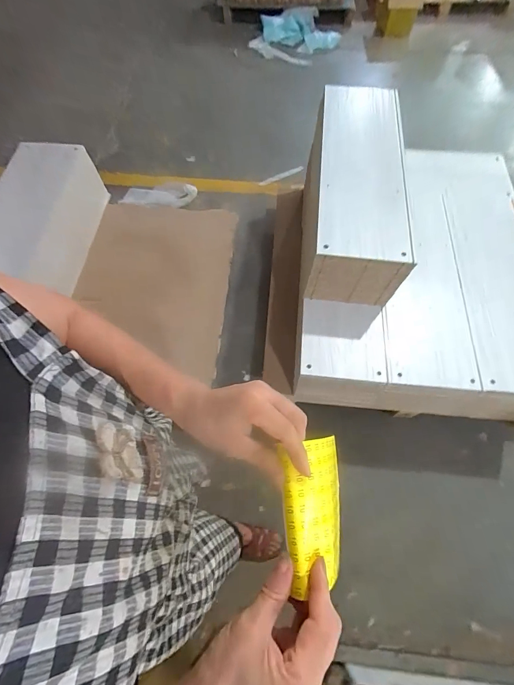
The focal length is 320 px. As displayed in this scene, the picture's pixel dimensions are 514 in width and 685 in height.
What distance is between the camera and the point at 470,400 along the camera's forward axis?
103.6 cm

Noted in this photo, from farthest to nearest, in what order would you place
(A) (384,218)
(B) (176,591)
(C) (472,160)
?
(C) (472,160) > (A) (384,218) > (B) (176,591)

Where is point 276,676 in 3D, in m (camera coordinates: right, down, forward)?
(0.013, 0.225, 0.217)

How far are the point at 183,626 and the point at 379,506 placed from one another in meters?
0.977

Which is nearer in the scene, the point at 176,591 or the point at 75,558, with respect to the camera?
the point at 75,558

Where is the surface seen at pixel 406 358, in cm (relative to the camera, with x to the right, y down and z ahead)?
(61.4, 6.5, 132.0)

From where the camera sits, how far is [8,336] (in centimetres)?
22.5

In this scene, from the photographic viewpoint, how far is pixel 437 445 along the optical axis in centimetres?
126.2

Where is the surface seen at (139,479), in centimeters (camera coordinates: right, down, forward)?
(-9.4, 10.9, 25.7)

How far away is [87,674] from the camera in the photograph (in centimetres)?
19.2

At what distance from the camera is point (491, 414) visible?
1.140 m

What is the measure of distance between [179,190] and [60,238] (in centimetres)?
85.3

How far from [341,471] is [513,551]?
59.6 cm

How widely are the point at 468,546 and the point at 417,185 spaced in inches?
52.31

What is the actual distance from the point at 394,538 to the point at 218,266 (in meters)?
1.309

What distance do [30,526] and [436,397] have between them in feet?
3.676

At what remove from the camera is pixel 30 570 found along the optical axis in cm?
17.4

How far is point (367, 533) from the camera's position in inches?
45.97

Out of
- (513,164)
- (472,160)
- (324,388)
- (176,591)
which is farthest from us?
(513,164)

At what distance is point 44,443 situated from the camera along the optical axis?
0.207 meters

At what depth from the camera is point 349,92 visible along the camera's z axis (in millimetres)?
1161

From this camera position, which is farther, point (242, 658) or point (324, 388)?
point (324, 388)

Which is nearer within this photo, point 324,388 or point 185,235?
point 324,388
